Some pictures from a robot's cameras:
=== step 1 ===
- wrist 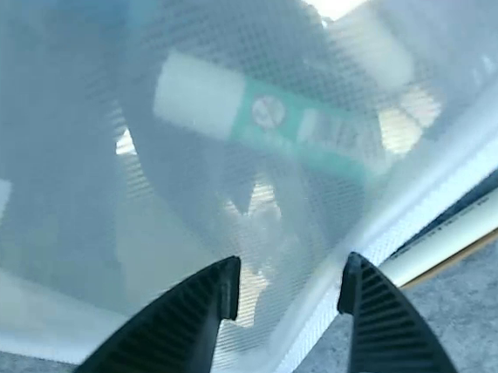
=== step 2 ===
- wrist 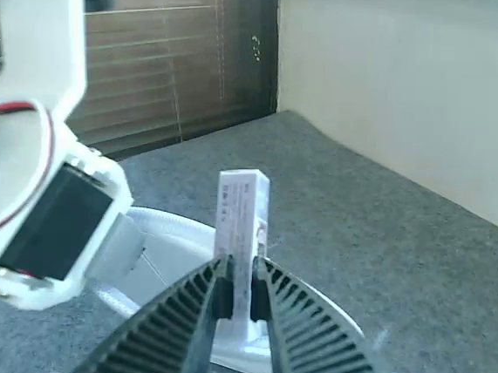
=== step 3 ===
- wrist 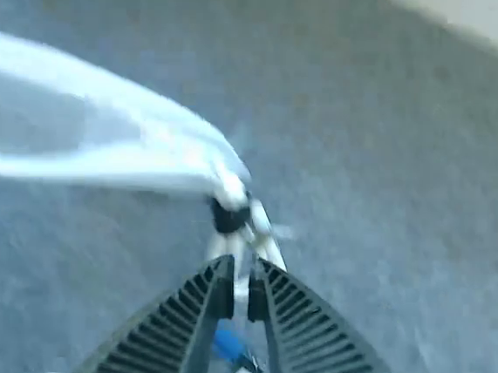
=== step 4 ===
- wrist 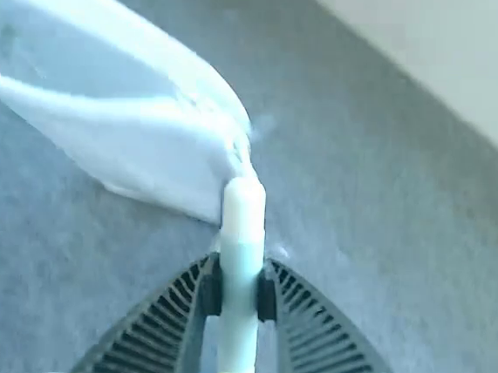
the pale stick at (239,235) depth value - 12.0 centimeters
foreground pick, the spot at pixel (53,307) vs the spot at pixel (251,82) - the spot at pixel (53,307)
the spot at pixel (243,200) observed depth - 11.8 centimeters
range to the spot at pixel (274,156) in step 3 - 31.4 centimeters
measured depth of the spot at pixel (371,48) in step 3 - 37.9 centimeters
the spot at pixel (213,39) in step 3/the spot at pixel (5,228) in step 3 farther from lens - the spot at pixel (213,39) in step 3
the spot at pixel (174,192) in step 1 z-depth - 13.7 centimeters
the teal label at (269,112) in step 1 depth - 12.2 centimeters
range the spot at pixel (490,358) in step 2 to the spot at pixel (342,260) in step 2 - 14.0 centimeters
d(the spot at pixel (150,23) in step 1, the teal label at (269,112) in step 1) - 4.3 centimeters
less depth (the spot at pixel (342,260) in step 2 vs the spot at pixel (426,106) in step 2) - the spot at pixel (342,260) in step 2
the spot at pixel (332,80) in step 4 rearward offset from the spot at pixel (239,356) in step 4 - 27.8 centimeters
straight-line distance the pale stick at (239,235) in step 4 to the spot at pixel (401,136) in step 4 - 30.5 centimeters
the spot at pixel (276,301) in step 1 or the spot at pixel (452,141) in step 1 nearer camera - the spot at pixel (452,141) in step 1
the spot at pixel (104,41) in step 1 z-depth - 11.7 centimeters
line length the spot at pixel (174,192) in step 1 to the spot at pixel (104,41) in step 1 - 5.1 centimeters
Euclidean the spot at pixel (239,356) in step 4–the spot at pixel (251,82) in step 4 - 30.3 centimeters
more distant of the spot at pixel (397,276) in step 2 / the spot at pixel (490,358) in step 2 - the spot at pixel (397,276) in step 2
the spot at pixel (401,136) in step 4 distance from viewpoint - 37.7 centimeters
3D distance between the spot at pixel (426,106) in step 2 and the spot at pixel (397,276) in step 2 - 22.3 centimeters
